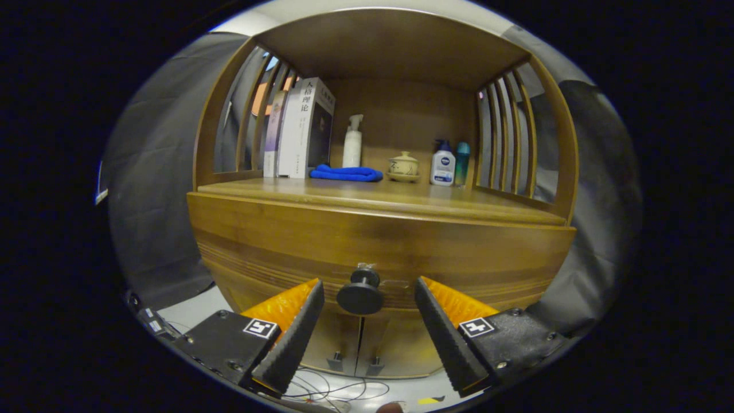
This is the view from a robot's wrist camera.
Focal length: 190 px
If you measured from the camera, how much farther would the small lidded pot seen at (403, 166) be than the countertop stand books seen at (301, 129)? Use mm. About 87 millimetres.
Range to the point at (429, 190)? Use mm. About 305 millimetres.
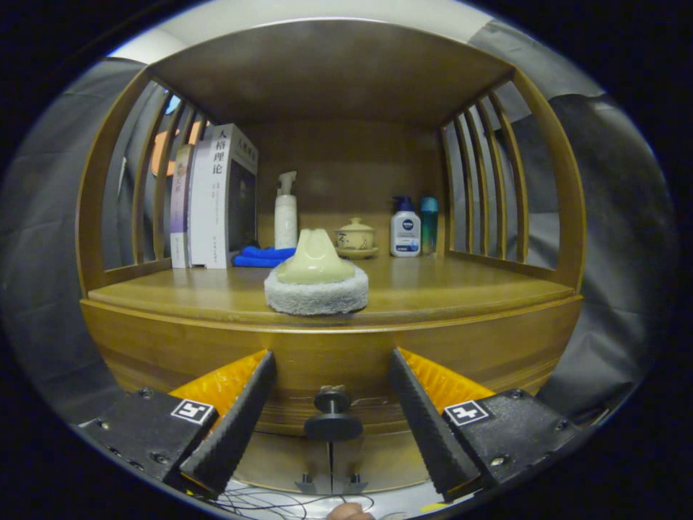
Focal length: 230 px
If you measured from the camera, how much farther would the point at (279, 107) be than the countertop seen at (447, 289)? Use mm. About 168 millimetres.
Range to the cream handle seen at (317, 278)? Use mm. About 139 millimetres.
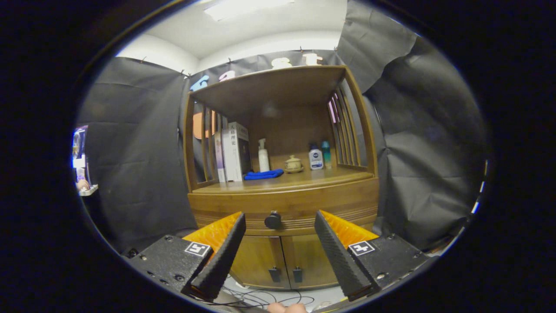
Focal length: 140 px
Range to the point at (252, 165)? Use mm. About 688 millimetres.
